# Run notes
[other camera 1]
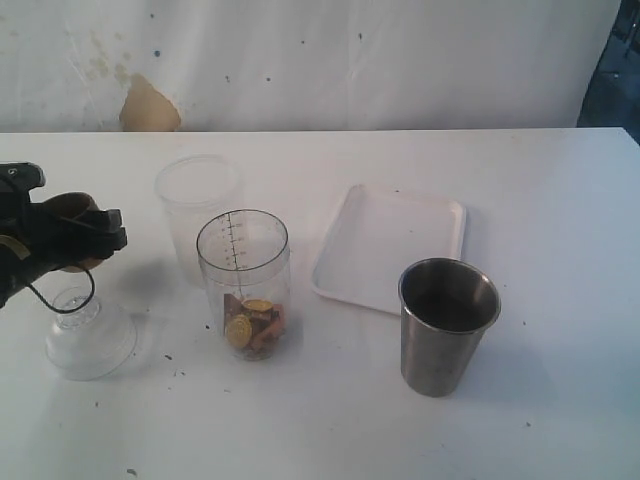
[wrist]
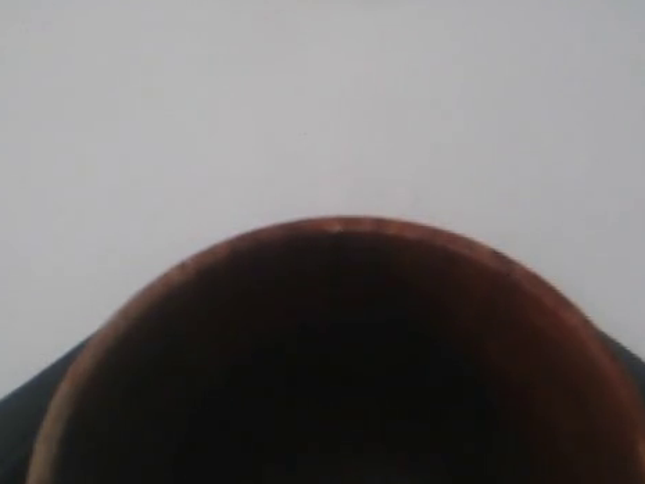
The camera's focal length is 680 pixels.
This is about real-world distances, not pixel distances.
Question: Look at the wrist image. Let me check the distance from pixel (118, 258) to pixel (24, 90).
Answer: 11.5 cm

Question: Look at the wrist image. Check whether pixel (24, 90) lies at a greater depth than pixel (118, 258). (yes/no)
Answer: Yes

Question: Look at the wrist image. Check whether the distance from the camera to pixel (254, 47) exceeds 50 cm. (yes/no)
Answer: No

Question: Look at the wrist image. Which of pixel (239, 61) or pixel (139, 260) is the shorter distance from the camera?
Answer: Pixel (139, 260)

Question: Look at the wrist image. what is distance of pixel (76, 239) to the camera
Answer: 24.2 cm

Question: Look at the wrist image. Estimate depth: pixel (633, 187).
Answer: 27.6 cm

